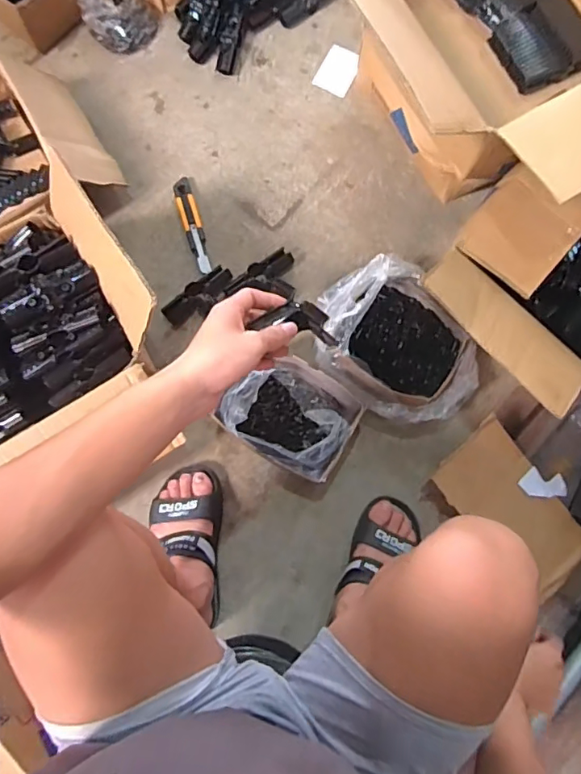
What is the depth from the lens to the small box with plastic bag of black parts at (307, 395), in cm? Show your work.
Edge pixels: (227, 391), (339, 459)
Physical size parallel to the image plane ≈ 20.8 cm
Size in the image = sqrt((339 - 227)^2 + (459 - 391)^2) = 131 px
Focal length ≈ 530 px
Depth = focal length * physical size / size in the image = 530 * 20.8 / 131 = 84.2 cm
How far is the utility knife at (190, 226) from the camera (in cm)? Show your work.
Edge pixels: (179, 179), (206, 274)
Physical size parallel to the image plane ≈ 18.0 cm
Size in the image = sqrt((206 - 179)^2 + (274 - 179)^2) = 99 px
Depth = focal length * physical size / size in the image = 530 * 18.0 / 99 = 96.4 cm
